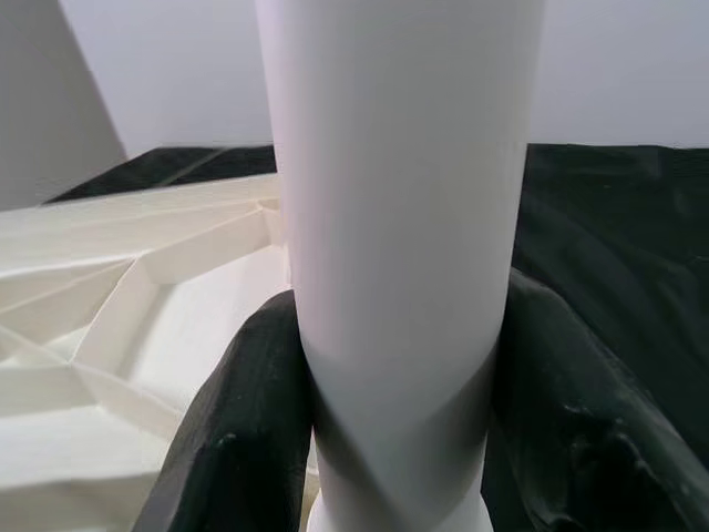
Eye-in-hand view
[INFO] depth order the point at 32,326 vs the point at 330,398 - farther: The point at 32,326
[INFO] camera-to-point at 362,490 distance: 8 cm
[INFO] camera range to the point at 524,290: 7 cm
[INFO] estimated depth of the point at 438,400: 7 cm
